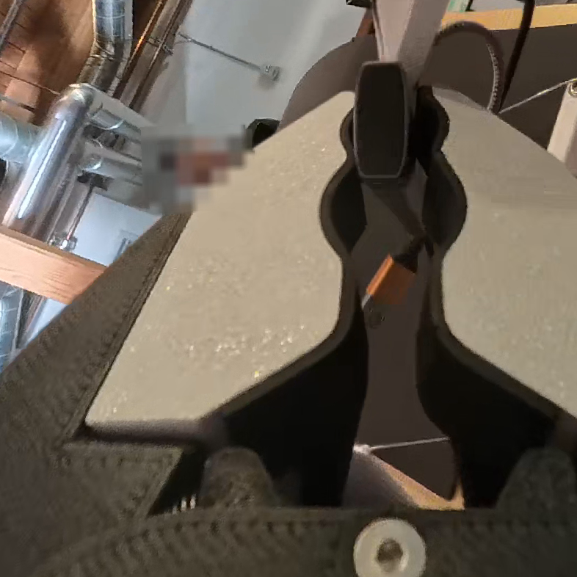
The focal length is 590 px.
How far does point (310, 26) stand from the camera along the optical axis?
448.2cm

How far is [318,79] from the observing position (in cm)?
54.3

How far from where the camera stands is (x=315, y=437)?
8.2 cm

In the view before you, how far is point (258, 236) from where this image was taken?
8.9 centimetres

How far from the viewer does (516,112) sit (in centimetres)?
34.0

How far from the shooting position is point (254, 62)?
4.570 m

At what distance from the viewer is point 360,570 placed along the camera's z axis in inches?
2.20
